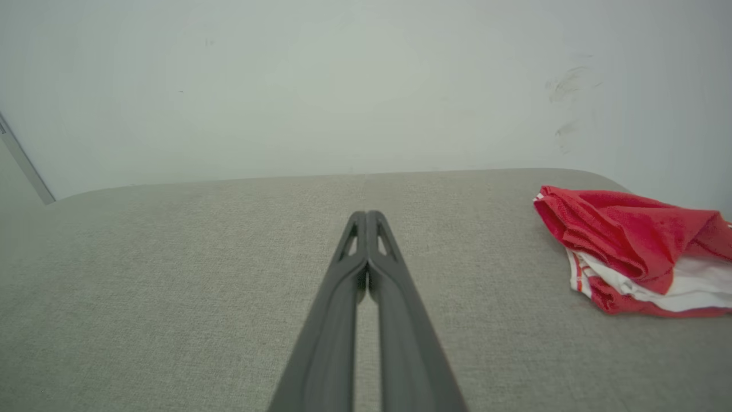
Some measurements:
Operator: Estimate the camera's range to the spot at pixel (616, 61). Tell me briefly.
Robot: Roughly 51.7 centimeters.
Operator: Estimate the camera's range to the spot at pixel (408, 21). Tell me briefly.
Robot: Roughly 53.2 centimeters.
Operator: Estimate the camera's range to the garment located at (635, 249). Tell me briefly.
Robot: Roughly 21.4 centimeters.
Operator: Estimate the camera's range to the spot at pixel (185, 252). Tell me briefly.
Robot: Roughly 32.6 centimeters.
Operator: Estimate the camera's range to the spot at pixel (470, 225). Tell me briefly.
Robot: Roughly 32.6 centimeters.
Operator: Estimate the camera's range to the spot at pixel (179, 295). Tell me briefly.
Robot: Roughly 26.8 centimeters.
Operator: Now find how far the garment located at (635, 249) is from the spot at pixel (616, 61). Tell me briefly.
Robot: Roughly 50.9 centimeters in a straight line.
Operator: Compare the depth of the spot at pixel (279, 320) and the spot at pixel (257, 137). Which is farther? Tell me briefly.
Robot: Looks like the spot at pixel (257, 137).
